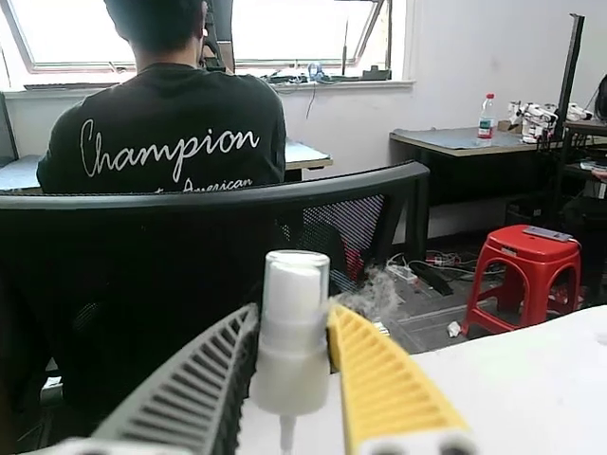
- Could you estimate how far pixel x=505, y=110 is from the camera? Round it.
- Around 239 centimetres.
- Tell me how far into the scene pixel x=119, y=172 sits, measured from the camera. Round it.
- Pixel x=119, y=172 sits about 64 centimetres away.
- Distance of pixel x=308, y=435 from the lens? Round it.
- It's roughly 40 centimetres from the lens.
